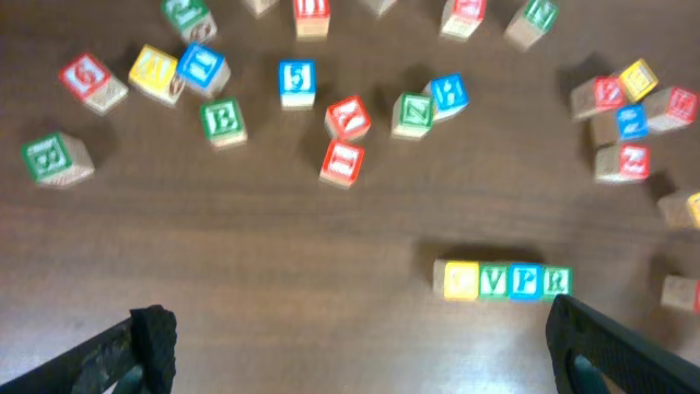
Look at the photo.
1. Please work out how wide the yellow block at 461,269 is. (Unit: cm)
2.9 cm
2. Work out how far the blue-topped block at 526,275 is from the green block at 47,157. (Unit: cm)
41.2 cm
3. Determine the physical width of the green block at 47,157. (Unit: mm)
30 mm
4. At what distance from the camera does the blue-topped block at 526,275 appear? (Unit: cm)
31.9 cm
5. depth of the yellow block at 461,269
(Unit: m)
0.312 m
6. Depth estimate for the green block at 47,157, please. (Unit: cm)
27.7 cm
